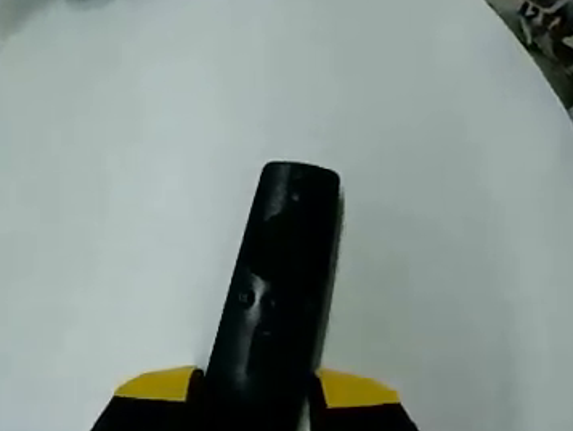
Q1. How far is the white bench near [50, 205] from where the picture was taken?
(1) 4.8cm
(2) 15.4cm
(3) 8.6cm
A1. (2)

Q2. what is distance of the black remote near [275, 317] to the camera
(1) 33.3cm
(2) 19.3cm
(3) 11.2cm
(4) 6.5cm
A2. (3)

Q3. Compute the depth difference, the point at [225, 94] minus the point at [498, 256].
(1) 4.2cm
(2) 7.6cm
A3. (1)

